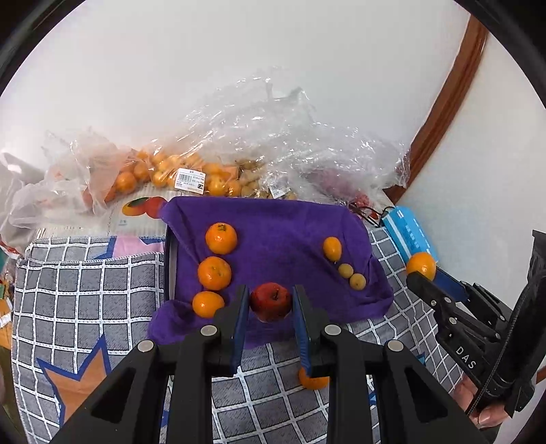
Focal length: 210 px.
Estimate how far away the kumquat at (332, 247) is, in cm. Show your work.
Real size ≈ 4.1 cm
Edge pixels: (332, 236), (332, 261)
Apparent size = 261 - 236 = 25 px
Distance from the camera = focal length · real size / apparent size = 210 · 4.1 / 25 = 34.4 cm
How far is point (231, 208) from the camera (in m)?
0.32
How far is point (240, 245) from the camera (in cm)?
30.7
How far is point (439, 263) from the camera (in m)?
0.49
